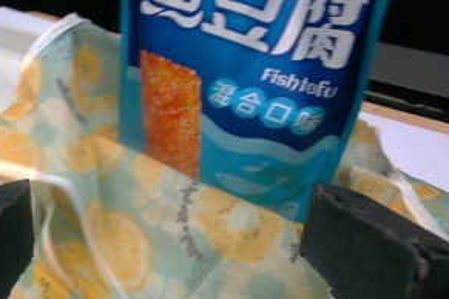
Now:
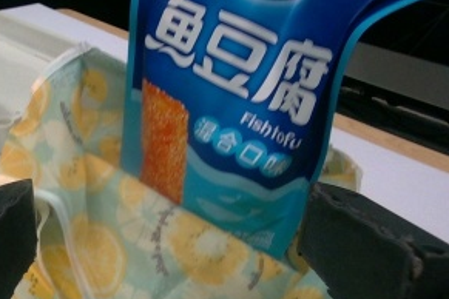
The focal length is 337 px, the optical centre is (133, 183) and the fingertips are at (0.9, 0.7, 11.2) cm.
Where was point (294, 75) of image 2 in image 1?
[321, 17]
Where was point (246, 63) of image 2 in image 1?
[262, 13]
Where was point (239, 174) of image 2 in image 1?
[264, 138]
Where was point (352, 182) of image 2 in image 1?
[373, 140]
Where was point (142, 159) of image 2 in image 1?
[146, 140]
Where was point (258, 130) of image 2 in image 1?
[284, 84]
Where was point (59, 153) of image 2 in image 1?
[63, 133]
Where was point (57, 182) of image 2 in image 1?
[65, 165]
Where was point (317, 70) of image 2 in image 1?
[353, 2]
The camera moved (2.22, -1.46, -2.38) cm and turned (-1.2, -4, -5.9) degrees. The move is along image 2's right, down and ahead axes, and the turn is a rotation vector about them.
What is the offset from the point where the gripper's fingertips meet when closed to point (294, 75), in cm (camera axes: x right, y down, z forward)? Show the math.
Match in image 1: (321, 17)
Lens distortion: small
Without the rotation = (321, 17) rotated by (1.2, 4, 5.9) degrees = (373, 23)
Parallax in x = 373 - 294 = 79 px
Pixels from centre = 373 - 133 = 240 px
Depth = (focal length * move right - pixels from centre * move ahead) / parallax = (337 * 2.22 - 240 * (-2.38)) / 79 = (748.14 - (-571.2)) / 79 = 1319.34 / 79 = 16.7 cm
Right of the camera = (x - centre x) * depth / focal length = (294 - 133) * 16.7 / 337 = 8.0 cm
Down from the camera = (y - centre y) * depth / focal length = (75 - 183) * 16.7 / 337 = -5.4 cm
From the fingertips = (right, down, depth) - fingertips = (8.0, -5.4, 16.7) - (0.9, 0.7, 11.2) = (7.1, -6.1, 5.5) cm
Would the fingertips close on that exact spot? no
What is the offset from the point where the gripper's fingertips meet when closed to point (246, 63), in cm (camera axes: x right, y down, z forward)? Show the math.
Match in image 1: (262, 13)
Lens distortion: small
Without the rotation = (262, 13) rotated by (1.2, 4, 5.9) degrees = (309, 15)
Parallax in x = 309 - 246 = 63 px
Pixels from centre = 309 - 133 = 176 px
Depth = (focal length * move right - pixels from centre * move ahead) / parallax = (337 * 2.22 - 176 * (-2.38)) / 63 = (748.14 - (-418.88)) / 63 = 1167.02 / 63 = 18.5 cm
Right of the camera = (x - centre x) * depth / focal length = (246 - 133) * 18.5 / 337 = 6.2 cm
Down from the camera = (y - centre y) * depth / focal length = (63 - 183) * 18.5 / 337 = -6.6 cm
From the fingertips = (right, down, depth) - fingertips = (6.2, -6.6, 18.5) - (0.9, 0.7, 11.2) = (5.3, -7.3, 7.3) cm
Would the fingertips close on that exact spot? no
